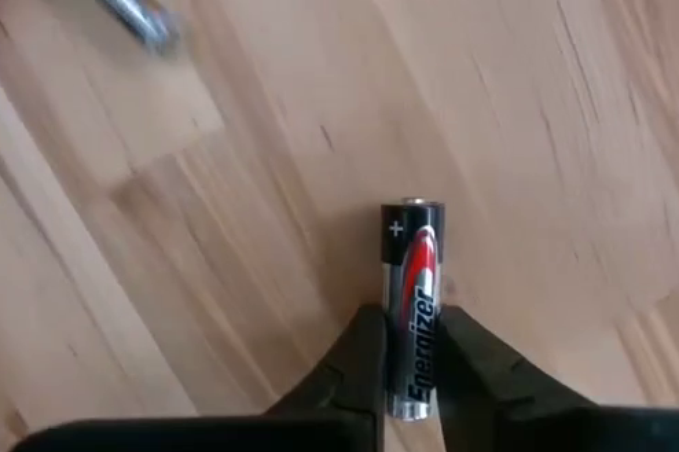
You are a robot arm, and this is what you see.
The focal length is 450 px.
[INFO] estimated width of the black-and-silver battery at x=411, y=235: 1 cm
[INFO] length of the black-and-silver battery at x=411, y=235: 5 cm
